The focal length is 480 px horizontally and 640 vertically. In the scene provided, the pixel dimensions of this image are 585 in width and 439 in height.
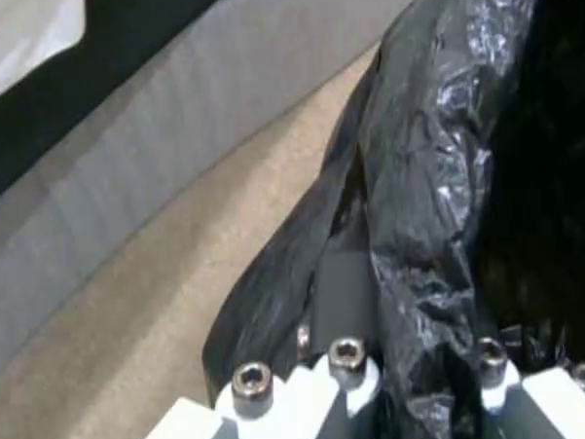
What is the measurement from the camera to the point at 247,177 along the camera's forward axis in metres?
0.683

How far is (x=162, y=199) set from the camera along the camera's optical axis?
2.102ft

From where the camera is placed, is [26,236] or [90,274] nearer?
[26,236]

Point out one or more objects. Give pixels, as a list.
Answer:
- liner [452, 145]

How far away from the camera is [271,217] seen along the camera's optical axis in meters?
0.645

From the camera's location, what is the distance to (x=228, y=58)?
0.625 meters

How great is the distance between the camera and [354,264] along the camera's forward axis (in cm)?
11.3

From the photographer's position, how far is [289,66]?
714mm

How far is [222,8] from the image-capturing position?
587 mm

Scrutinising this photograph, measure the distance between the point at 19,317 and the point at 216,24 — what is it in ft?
1.079

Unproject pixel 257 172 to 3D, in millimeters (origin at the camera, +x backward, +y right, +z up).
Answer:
(-688, -47, 50)

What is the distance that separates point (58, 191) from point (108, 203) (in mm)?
67

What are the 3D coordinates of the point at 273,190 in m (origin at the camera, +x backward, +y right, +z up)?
(-0.669, -0.024, 0.030)

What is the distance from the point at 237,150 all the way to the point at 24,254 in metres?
0.297

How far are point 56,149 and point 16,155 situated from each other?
7.6cm

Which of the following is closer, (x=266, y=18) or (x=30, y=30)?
(x=30, y=30)

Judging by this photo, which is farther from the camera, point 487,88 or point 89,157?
point 89,157

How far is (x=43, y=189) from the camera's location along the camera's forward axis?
0.493m
